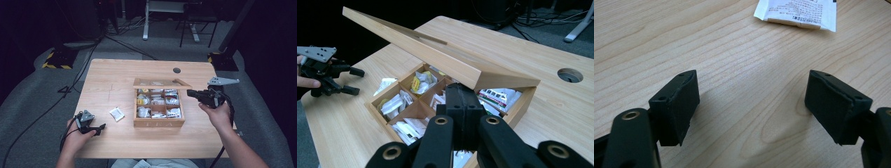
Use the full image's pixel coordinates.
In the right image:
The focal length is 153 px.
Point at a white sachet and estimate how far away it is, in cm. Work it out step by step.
Location: (800, 13)
Opposite edges: (753, 16), (836, 16)
Size in the image = 836 - 753 = 83 px
Actual size: about 6.9 cm
Depth = focal length * actual size / size in the image = 153 * 6.9 / 83 = 12.7 cm
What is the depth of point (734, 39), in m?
0.125
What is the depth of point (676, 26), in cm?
13.0
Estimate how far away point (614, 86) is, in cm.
10.6
